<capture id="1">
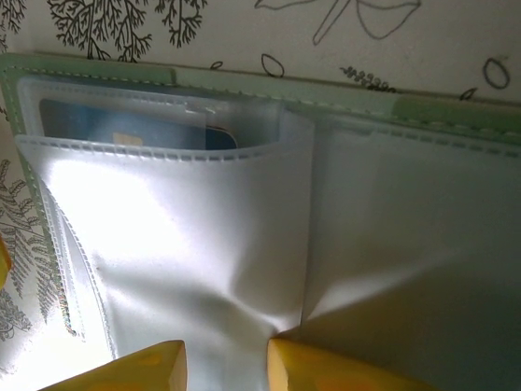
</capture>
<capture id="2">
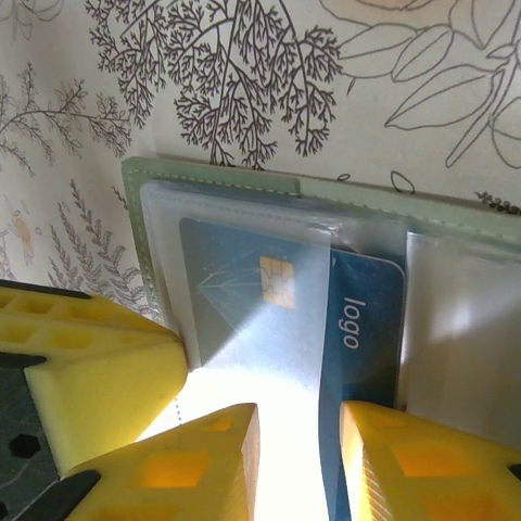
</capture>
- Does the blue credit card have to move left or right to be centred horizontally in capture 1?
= right
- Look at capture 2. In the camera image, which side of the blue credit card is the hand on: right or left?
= left
